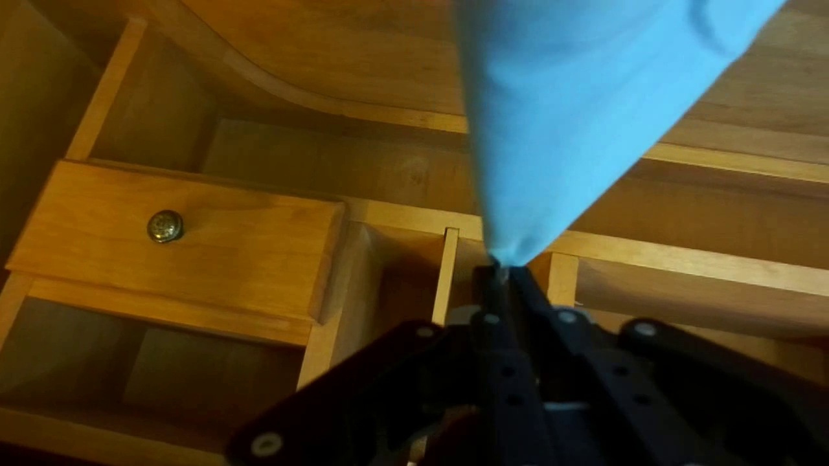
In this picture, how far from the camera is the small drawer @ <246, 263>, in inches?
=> The small drawer @ <246, 263> sits about 11.5 inches away.
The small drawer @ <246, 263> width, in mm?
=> Best guess: 76 millimetres.
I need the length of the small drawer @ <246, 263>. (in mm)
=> Best guess, 198 millimetres.
